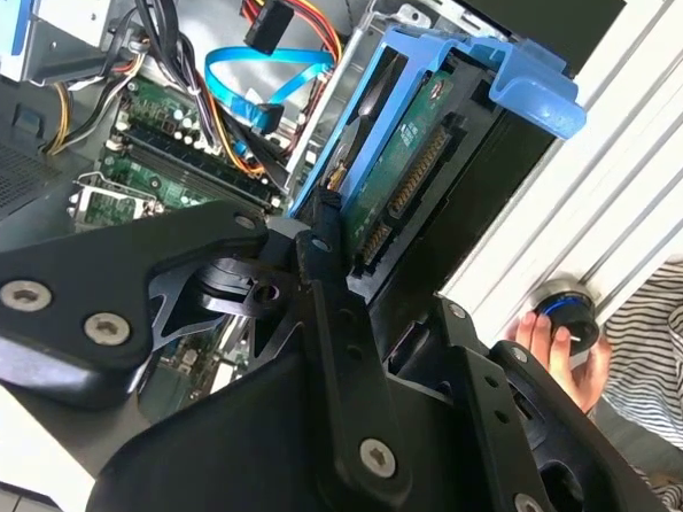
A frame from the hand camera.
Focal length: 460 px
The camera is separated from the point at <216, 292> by 4.1 in.
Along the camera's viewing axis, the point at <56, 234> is 15.9 in out.
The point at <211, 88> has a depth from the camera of 9.0 in.
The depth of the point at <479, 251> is 18.4 in.
